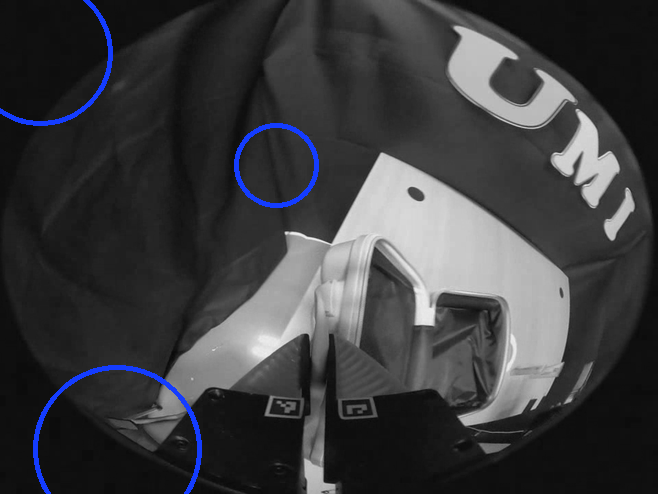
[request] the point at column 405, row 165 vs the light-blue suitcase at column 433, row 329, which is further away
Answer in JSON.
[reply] {"answer": "point at column 405, row 165"}
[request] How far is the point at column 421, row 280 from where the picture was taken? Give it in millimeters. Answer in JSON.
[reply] {"answer_mm": 326}
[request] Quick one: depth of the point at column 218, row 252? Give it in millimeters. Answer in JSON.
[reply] {"answer_mm": 714}
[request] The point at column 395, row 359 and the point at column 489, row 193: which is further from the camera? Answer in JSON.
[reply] {"answer": "point at column 489, row 193"}
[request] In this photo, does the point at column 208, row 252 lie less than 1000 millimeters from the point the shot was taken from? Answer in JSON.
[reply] {"answer": true}
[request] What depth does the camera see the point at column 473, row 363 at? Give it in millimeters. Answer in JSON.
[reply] {"answer_mm": 328}
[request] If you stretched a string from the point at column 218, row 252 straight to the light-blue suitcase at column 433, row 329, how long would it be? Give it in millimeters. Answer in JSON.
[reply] {"answer_mm": 709}
